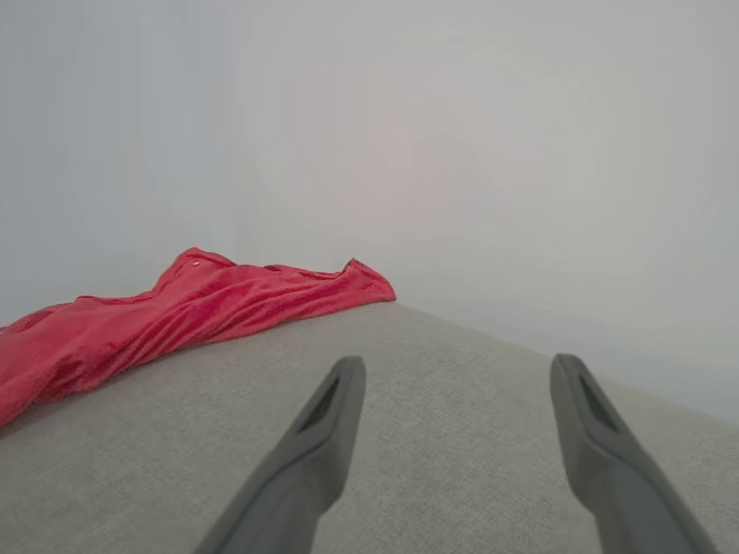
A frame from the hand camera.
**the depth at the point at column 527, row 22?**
395 mm

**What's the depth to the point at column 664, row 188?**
360 mm

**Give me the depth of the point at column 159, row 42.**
834 mm

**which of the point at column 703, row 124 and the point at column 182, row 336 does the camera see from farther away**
The point at column 182, row 336

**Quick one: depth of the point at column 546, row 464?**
256 mm

